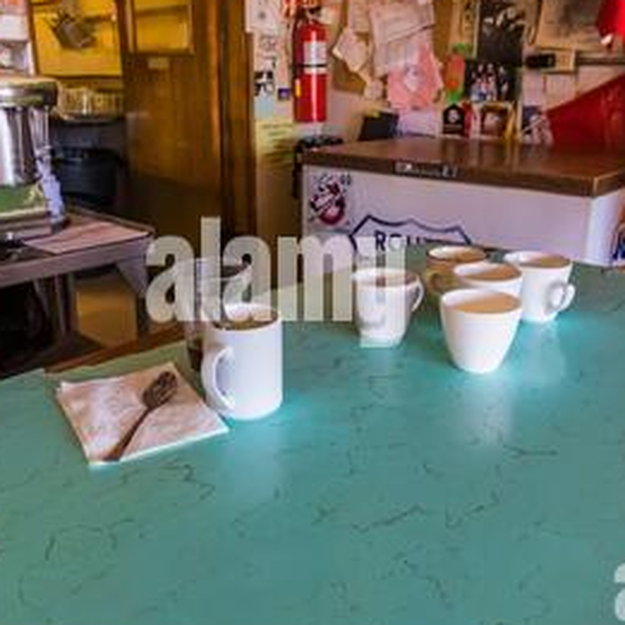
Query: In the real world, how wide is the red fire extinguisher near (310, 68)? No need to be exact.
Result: 0.1 meters.
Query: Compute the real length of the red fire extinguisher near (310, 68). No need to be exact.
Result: 0.4 meters.
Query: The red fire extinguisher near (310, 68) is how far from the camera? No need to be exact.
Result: 3.2 meters.
